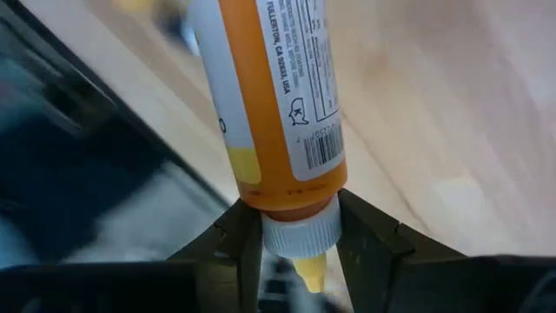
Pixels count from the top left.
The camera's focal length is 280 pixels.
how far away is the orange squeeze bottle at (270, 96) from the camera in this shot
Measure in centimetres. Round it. Depth: 7 centimetres.
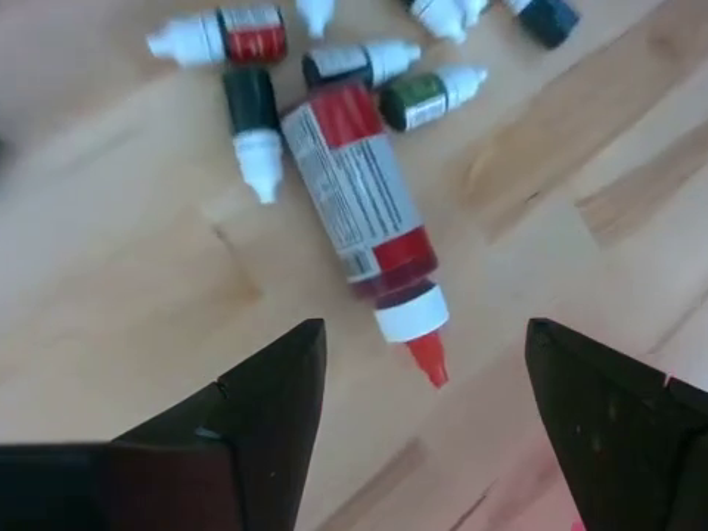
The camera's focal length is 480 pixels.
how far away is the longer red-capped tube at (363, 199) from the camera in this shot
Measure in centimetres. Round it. Depth: 17 centimetres.
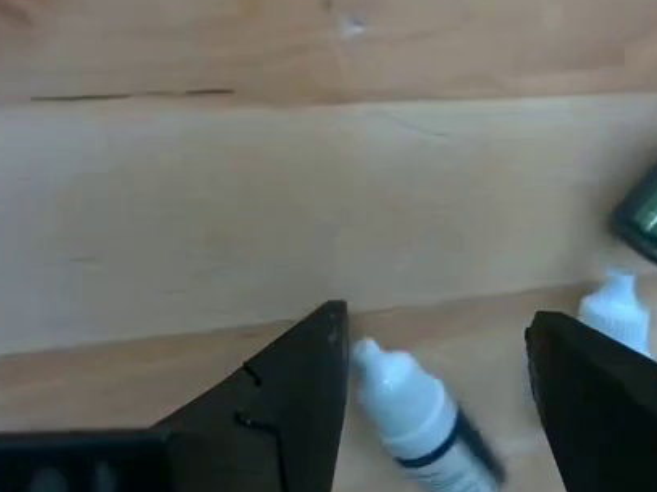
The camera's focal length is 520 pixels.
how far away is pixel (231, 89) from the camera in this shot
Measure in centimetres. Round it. Depth: 10 centimetres.
